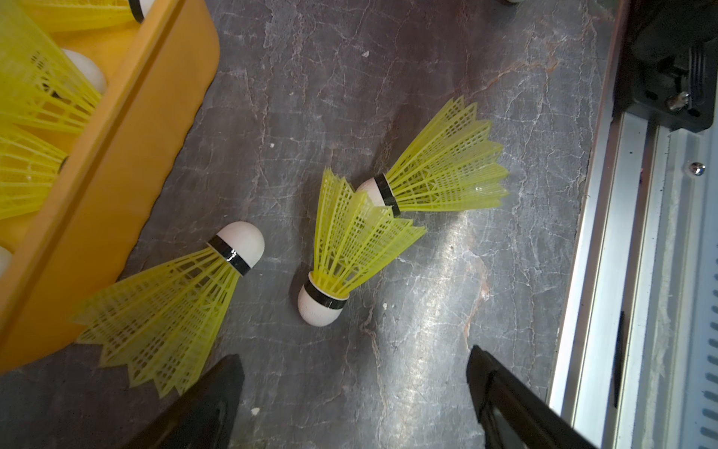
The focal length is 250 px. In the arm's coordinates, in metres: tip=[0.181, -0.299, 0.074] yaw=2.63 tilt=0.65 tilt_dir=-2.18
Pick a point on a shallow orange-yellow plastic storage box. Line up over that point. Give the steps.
Shallow orange-yellow plastic storage box: pixel (71, 244)
Going straight down, the gripper lands at: (348, 327)
Offset right in the picture ≈ -0.120 m
Offset up in the picture ≈ 0.043 m
Picture right, in the arm's axes = (cos(yaw), sin(yaw)) = (cos(2.63), sin(2.63)) = (-0.872, 0.490)
Picture up, in the arm's axes = (-sin(yaw), cos(yaw)) = (-0.490, -0.872)
Move = offset right × picture right + offset up × picture up = -0.120 × (-0.872, 0.490) + 0.043 × (-0.490, -0.872) = (0.084, -0.096) m
Target = tip + move = (0.181, -0.299) + (0.084, -0.096) = (0.265, -0.395) m
Length of the move = √(0.084² + (-0.096)²) = 0.128 m
Lined up to begin with (within 0.02 m)? 0.128 ≥ 0.02, so no
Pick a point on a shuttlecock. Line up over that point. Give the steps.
Shuttlecock: pixel (153, 318)
Going straight down, the gripper lands at: (348, 327)
Offset right in the picture ≈ -0.084 m
Offset up in the picture ≈ 0.013 m
Picture right, in the arm's axes = (cos(yaw), sin(yaw)) = (cos(2.63), sin(2.63)) = (-0.872, 0.490)
Picture up, in the arm's axes = (-sin(yaw), cos(yaw)) = (-0.490, -0.872)
Move = offset right × picture right + offset up × picture up = -0.084 × (-0.872, 0.490) + 0.013 × (-0.490, -0.872) = (0.067, -0.052) m
Target = tip + move = (0.181, -0.299) + (0.067, -0.052) = (0.248, -0.351) m
Length of the move = √(0.067² + (-0.052)²) = 0.085 m
Lined up to begin with (within 0.02 m)? 0.085 ≥ 0.02, so no
